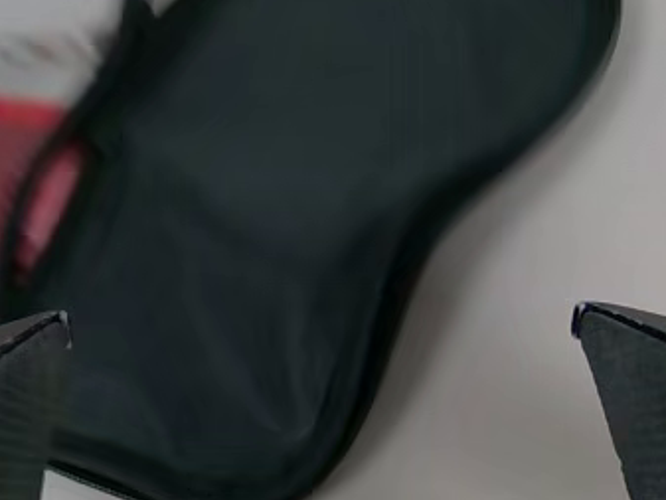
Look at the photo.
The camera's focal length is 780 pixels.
Looking through the camera, the spot at (273, 491) is about 7.3 inches away.
Seen from the camera, the spot at (327, 303) lies at a depth of 8.3 inches.
From the viewpoint of this photo, the spot at (327, 366) is 7.9 inches away.
The picture puts the spot at (220, 412) at a depth of 7.9 inches.
The range from the camera to the spot at (242, 453) is 7.5 inches.
The spot at (192, 421) appears at a camera distance of 7.8 inches.
